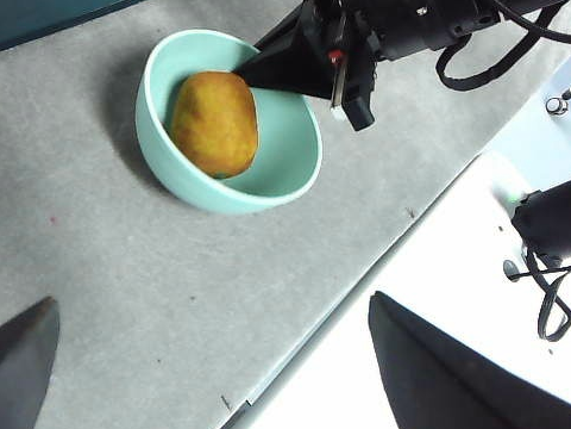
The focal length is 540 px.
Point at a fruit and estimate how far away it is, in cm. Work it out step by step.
Pixel: (215, 123)
Edges: (170, 124), (257, 124)
Size in the image = 257 - 170 = 87 px
True size ~ 5.3 cm
Distance = focal length * true size / size in the image = 540 * 5.3 / 87 = 32.9 cm
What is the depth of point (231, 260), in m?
0.340
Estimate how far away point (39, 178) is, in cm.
30.4
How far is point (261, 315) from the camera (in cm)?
33.4
